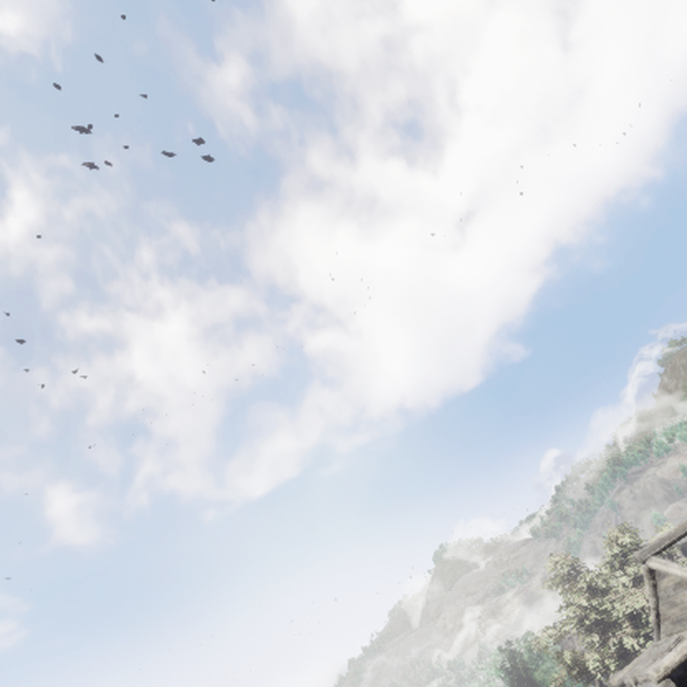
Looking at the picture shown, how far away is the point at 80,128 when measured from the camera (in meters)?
60.2

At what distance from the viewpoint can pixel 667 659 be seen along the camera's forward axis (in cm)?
1497

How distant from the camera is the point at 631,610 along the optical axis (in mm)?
24049

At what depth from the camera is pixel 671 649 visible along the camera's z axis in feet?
54.0

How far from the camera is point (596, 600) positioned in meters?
27.6

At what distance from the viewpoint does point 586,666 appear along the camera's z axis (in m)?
26.3

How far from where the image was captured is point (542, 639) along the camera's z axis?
28.1 metres

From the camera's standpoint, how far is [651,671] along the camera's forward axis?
48.8 ft

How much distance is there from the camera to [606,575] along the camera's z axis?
91.9 ft
